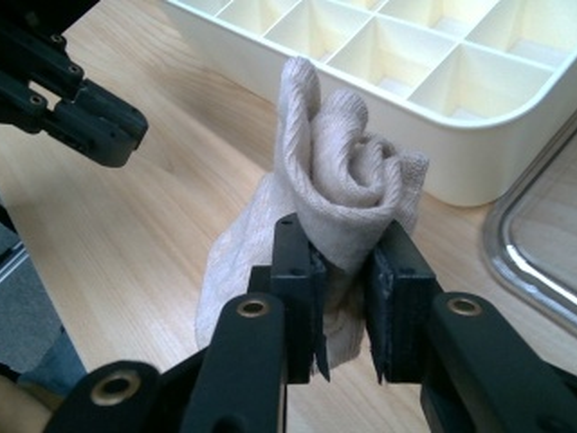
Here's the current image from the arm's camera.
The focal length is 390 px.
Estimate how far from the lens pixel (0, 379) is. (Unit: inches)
roughly 12.0in

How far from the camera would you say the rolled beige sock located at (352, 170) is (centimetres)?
roughly 8.2cm

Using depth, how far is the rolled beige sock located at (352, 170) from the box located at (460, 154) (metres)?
roughly 0.098m

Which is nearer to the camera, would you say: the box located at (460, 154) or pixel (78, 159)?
the box located at (460, 154)

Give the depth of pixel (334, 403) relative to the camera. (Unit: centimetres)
roughly 18.7cm

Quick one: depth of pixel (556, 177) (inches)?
roughly 7.8in

